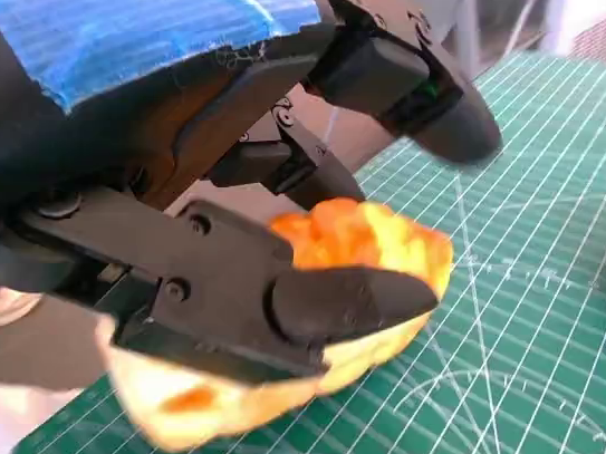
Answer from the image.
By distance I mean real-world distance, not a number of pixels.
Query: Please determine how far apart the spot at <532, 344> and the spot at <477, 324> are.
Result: 0.018m
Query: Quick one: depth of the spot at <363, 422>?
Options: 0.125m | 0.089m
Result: 0.125m
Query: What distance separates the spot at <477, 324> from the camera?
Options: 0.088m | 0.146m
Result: 0.146m
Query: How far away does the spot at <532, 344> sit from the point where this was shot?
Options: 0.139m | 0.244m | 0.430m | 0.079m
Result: 0.139m
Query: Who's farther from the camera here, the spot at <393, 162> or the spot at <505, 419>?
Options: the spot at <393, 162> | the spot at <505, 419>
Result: the spot at <393, 162>
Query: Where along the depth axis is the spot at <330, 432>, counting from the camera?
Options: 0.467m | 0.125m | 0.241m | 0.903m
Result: 0.125m
